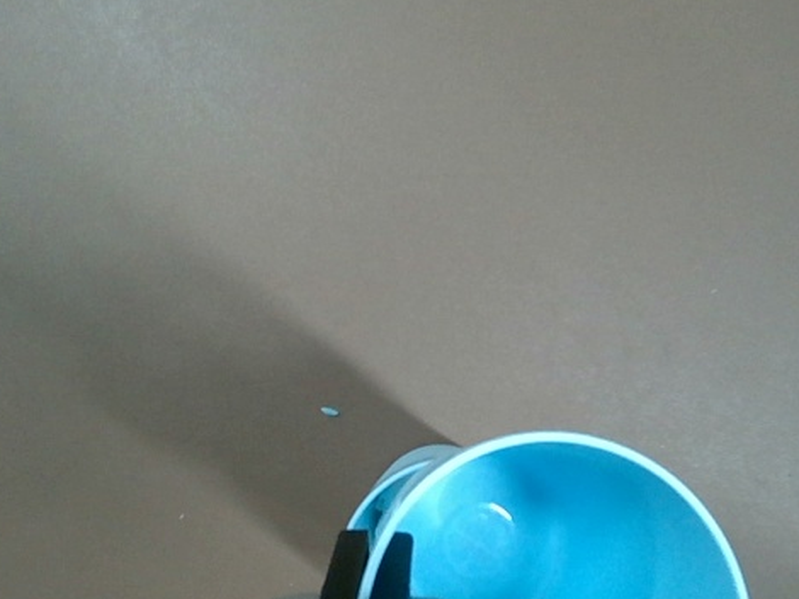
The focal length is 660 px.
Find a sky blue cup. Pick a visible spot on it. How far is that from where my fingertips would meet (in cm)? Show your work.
Where the fingertips would meet: pixel (373, 595), depth ≈ 16.4 cm
Sky blue cup: pixel (566, 533), depth ≈ 19.4 cm
Forward = object depth - fingertip depth = 19.4 - 16.4 = 3.0 cm
Right of the fingertips ≈ 5.5 cm
Down from the fingertips ≈ -0.7 cm
Distance = √(forward² + right² + down²) = √(3.0² + 5.5² + (-0.7)²) = 6.3 cm
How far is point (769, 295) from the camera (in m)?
0.292
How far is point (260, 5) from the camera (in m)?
0.283
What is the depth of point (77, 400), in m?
0.284
